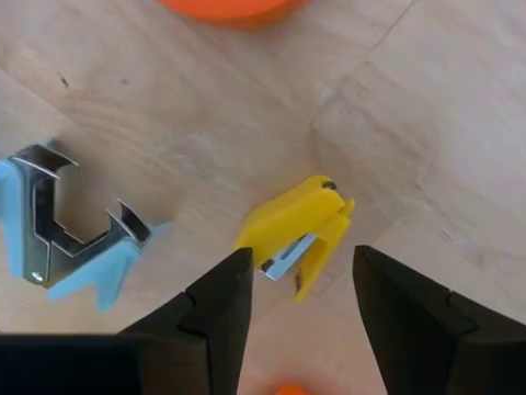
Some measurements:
Verify: TCP axis passes within 4 centimetres of the pale blue staple remover. Reply YES or NO.

NO

How far is it, along the gripper's heading, from the fingertips to the pale blue staple remover?

0.8 centimetres

Determine how far the end effector tips are from the small yellow stapler.

0.7 centimetres

